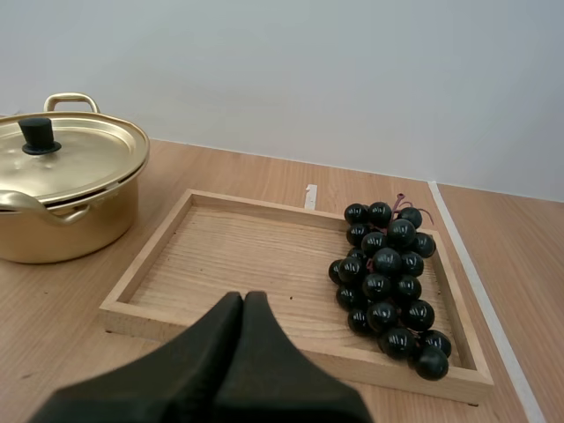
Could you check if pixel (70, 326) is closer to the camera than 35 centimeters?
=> yes
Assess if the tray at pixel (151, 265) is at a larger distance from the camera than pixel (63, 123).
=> no
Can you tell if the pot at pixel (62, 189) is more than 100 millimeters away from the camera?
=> yes
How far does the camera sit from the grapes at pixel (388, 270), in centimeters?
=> It's 24.3 centimeters away.
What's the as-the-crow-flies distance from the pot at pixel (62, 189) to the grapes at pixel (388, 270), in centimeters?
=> Close to 24.7 centimeters.
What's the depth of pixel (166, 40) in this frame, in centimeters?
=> I'd say 41.3 centimeters.
